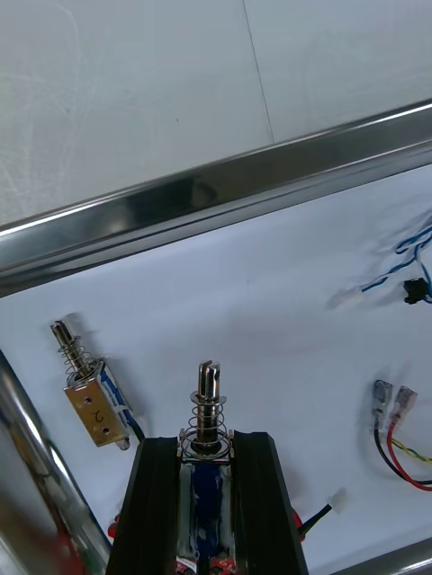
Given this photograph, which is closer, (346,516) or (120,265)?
(120,265)

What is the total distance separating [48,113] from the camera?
4.63 inches

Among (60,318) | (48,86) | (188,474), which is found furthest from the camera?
(60,318)

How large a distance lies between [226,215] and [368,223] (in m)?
0.059

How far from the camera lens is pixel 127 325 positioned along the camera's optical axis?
141mm

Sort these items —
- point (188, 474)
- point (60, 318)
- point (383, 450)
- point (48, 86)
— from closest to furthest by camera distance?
point (188, 474), point (48, 86), point (60, 318), point (383, 450)

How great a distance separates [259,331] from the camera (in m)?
0.149

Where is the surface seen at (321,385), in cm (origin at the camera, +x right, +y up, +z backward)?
(5.2, -4.9, -16.2)

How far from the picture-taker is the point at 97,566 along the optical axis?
17.1cm

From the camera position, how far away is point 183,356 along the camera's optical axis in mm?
148

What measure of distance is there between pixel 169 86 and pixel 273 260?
0.241 feet

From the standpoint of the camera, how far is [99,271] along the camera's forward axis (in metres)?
0.133

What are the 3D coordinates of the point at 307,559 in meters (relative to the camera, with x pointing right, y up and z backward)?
(0.056, -0.157, -0.195)

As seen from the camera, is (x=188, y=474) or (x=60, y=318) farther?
(x=60, y=318)

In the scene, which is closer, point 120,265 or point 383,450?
point 120,265

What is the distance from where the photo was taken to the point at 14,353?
0.137m

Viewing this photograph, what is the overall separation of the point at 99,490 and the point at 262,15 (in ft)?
0.673

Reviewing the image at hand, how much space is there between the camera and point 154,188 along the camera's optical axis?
0.098 m

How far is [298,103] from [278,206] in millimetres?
37

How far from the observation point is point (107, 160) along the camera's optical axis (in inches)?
4.88

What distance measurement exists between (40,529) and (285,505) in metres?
0.126

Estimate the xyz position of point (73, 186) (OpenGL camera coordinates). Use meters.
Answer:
(-0.048, 0.033, -0.125)

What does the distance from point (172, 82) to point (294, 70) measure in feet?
0.143
